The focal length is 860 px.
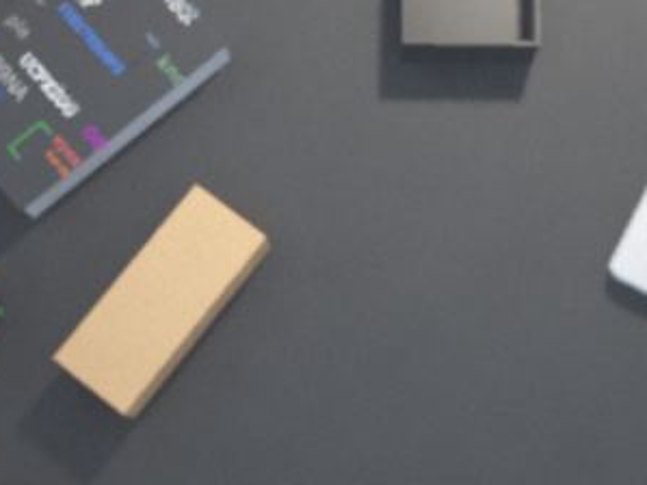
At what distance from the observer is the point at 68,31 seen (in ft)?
2.052

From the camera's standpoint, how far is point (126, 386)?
55.3cm

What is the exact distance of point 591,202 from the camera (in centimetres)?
59.9

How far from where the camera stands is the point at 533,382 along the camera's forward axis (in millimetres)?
568

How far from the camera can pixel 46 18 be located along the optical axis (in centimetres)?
62.9

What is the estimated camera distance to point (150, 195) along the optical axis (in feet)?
2.020

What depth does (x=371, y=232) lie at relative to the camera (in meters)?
0.601

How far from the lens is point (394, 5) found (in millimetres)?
646

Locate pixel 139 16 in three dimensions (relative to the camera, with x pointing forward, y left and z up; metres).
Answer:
(0.626, 0.128, 0.156)

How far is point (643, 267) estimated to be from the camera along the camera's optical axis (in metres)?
0.573
